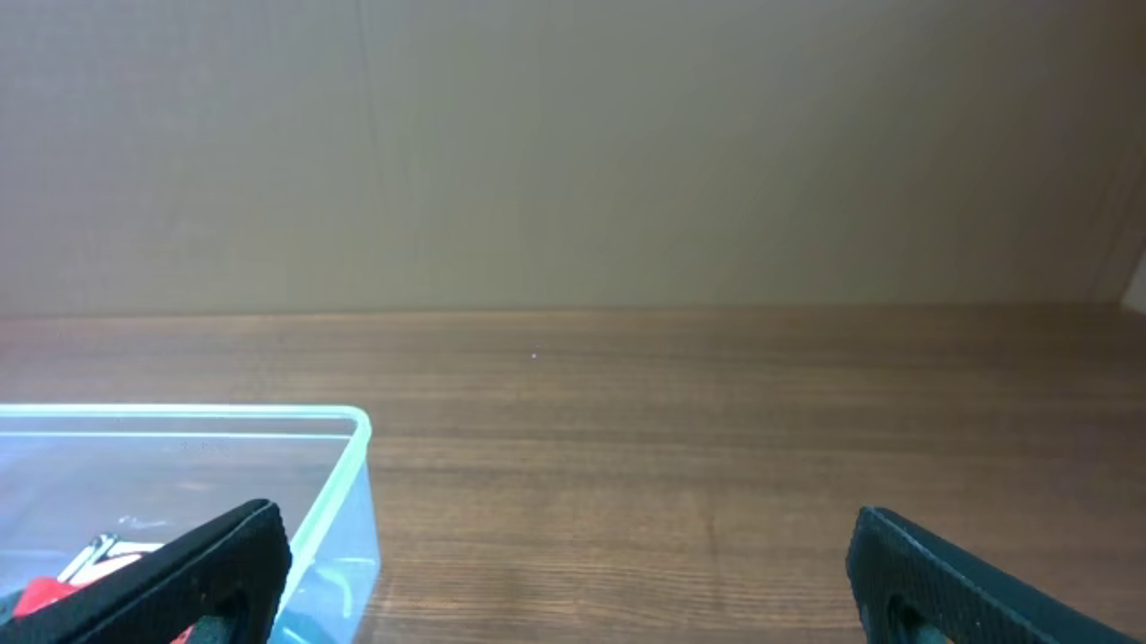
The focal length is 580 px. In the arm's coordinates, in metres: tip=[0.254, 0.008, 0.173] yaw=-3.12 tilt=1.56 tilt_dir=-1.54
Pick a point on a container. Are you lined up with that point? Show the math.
Container: pixel (133, 471)
Spot straight below the gripper: below the image
Gap right in the image ≈ -0.247 m
Gap up in the image ≈ 0.179 m
Image right, in the arm's axes = (cos(yaw), sin(yaw)) = (cos(-3.12), sin(-3.12)) = (-1.000, -0.022)
Image up, in the arm's axes = (-sin(yaw), cos(yaw)) = (0.022, -1.000)
Move = gap right * image right + gap up * image up = -0.247 * (-1.000, -0.022) + 0.179 * (0.022, -1.000) = (0.251, -0.174) m
New position = tip + move = (0.254, 0.008) + (0.251, -0.174) = (0.505, -0.166) m
Length of the move = sqrt(0.251^2 + (-0.174)^2) = 0.305 m
Lined up (within 0.02 m)? 0.305 >= 0.02, so no
